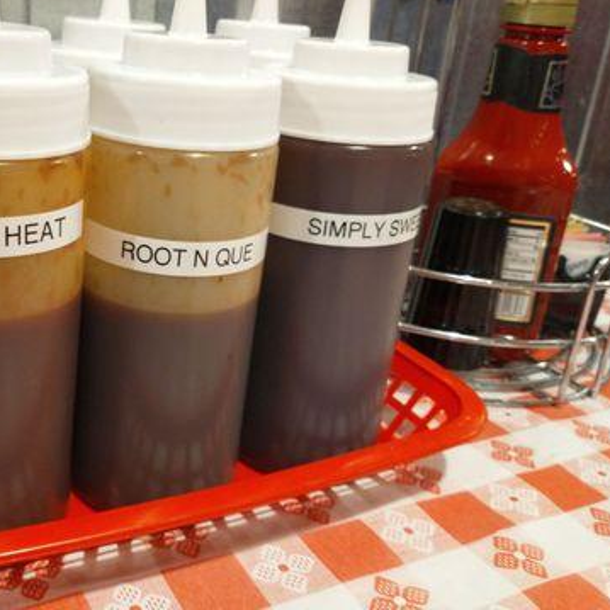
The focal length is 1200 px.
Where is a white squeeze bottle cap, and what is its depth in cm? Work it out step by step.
Location: (186, 82)
Edge pixels: (97, 65), (277, 109)
Size in the image = sqrt((277 - 97)**2 + (109 - 65)**2) = 185 px
Physical size ~ 6.6 cm
Distance = focal length * physical size / size in the image = 1200 * 6.6 / 185 = 42.8 cm
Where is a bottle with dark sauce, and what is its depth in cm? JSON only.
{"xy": [170, 254], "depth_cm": 43.4}
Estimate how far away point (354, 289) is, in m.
0.485
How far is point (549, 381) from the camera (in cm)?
63.4
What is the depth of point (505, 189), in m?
0.625
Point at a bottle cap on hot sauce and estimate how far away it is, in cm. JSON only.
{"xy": [355, 82], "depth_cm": 46.0}
